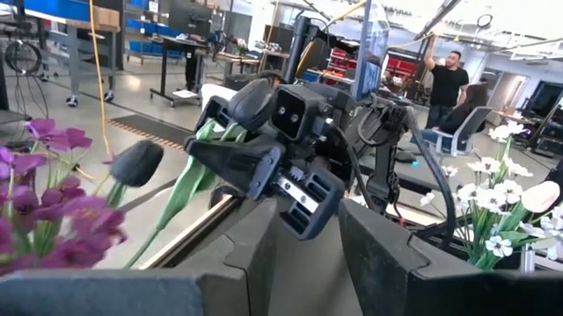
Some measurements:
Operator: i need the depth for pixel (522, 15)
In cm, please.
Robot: Roughly 453.1 cm.
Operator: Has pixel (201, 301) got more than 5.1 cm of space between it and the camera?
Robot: No.
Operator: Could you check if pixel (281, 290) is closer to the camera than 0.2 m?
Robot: No.
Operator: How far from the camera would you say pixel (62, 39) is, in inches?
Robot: Roughly 138.3 in.
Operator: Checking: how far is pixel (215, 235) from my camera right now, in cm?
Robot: Roughly 63.6 cm.
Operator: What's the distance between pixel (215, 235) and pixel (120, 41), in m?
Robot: Roughly 4.466 m.
